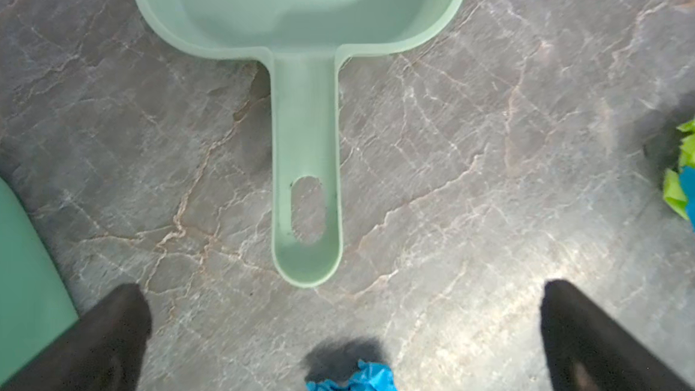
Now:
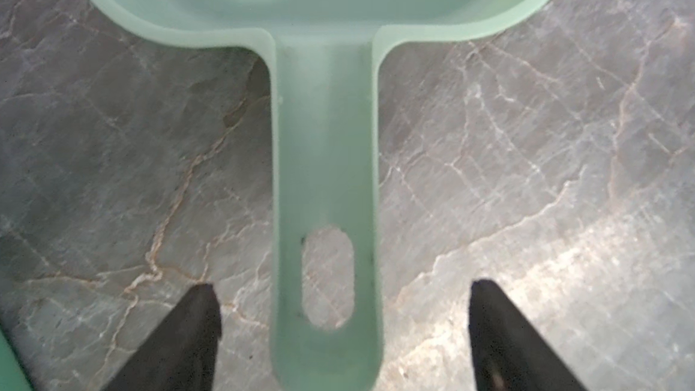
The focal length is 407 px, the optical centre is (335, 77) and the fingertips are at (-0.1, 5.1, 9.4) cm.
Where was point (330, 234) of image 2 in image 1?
[308, 180]
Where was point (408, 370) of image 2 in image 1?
[368, 299]
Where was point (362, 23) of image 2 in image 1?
[329, 45]
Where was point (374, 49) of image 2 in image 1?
[336, 60]
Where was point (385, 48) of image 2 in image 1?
[342, 59]
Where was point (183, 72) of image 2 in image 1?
[205, 82]
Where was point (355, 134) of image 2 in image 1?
[324, 116]
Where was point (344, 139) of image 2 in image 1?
[318, 119]
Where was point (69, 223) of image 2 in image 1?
[117, 195]
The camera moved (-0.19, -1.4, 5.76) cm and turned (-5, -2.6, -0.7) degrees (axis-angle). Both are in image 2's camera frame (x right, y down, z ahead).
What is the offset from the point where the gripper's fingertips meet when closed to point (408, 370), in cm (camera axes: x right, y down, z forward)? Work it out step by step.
Same point in image 1: (368, 299)
Lens distortion: small
Without the rotation = (368, 299) rotated by (5, 2.6, 0.7) degrees = (382, 256)
Disparity in y = 256 − 370 = -114 px
Pixels from centre = 256 − 77 = 179 px
Depth = (focal length × move down − pixels from centre × move ahead) ÷ disparity = (407 × (-1.4) − 179 × 5.76) ÷ (-114) = (-569.8 − 1031.04) ÷ (-114) = -1600.84 ÷ (-114) = 14.0 cm
Right of the camera ≈ 2.5 cm
Down from the camera ≈ 9.5 cm
From the fingertips = (right, down, depth) − fingertips = (2.5, 9.5, 14.0) − (-0.1, 5.1, 9.4) = (2.6, 4.4, 4.6) cm
Between the fingers? no
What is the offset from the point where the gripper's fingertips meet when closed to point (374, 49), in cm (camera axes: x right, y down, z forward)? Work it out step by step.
Same point in image 1: (336, 60)
Lens distortion: small
Without the rotation = (336, 60) rotated by (5, 2.6, 0.7) degrees = (355, 24)
Disparity in y = 24 − 49 = -25 px
Pixels from centre = 24 − 77 = -53 px
Depth = (focal length × move down − pixels from centre × move ahead) ÷ disparity = (407 × (-1.4) − (-53) × 5.76) ÷ (-25) = (-569.8 − (-305.28)) ÷ (-25) = -264.52 ÷ (-25) = 10.6 cm
Right of the camera = (x − centre x) × depth ÷ focal length = (374 − 335) × 10.6 ÷ 407 = 1.0 cm
Down from the camera = (y − centre y) × depth ÷ focal length = (49 − 77) × 10.6 ÷ 407 = -0.7 cm
From the fingertips = (right, down, depth) − fingertips = (1.0, -0.7, 10.6) − (-0.1, 5.1, 9.4) = (1.1, -5.8, 1.2) cm
Between the fingers? no
